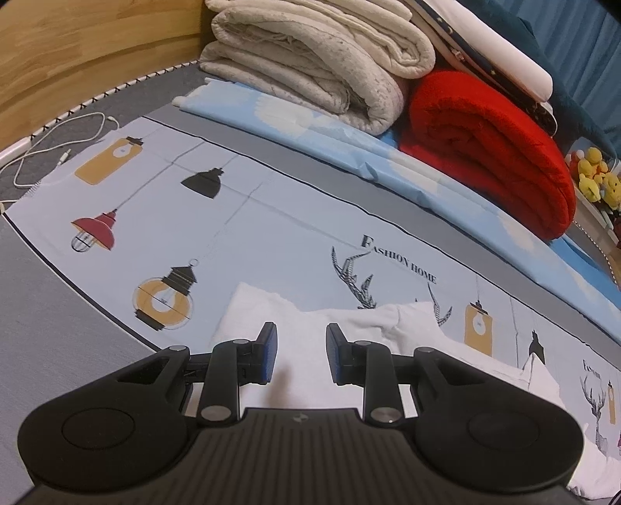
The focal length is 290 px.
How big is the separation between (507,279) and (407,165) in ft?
0.996

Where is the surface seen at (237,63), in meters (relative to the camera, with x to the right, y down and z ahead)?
(-0.168, -0.502, 0.602)

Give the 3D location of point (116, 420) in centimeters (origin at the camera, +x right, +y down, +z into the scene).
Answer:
(-4.4, 3.7, 4.9)

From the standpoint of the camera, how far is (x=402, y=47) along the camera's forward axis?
500 mm

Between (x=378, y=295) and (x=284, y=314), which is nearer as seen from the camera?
(x=284, y=314)

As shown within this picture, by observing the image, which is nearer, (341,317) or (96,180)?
(341,317)

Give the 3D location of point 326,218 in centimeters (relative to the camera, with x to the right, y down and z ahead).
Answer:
(3.3, -5.8, 40.2)

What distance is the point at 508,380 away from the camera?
31.2cm

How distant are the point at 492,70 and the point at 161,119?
2.474 ft

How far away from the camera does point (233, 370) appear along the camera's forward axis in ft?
0.271

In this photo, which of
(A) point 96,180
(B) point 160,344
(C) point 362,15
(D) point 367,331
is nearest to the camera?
(B) point 160,344

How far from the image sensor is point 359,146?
0.527 metres

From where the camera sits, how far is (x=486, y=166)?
561mm

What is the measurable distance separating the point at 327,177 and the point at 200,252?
257 mm

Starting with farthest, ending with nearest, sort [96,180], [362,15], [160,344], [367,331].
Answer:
[362,15]
[96,180]
[367,331]
[160,344]

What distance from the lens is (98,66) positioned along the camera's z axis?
0.395 meters

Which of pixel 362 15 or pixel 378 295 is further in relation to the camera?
pixel 362 15

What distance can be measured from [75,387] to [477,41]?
922 mm

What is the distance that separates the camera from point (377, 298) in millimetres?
340

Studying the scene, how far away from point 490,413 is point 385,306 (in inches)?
10.04

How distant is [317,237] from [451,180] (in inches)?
15.43

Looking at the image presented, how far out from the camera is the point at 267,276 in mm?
316

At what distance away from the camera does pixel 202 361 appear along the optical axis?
0.093 metres
